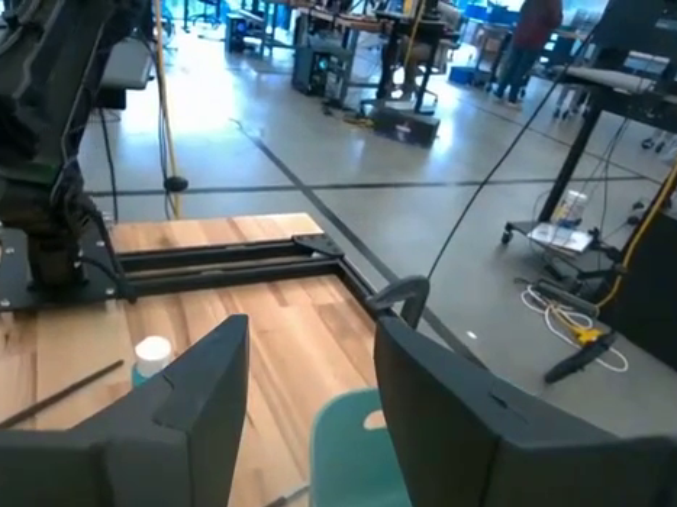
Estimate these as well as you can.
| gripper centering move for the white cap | 105 mm to the left, 135 mm down |
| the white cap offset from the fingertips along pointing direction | 224 mm |
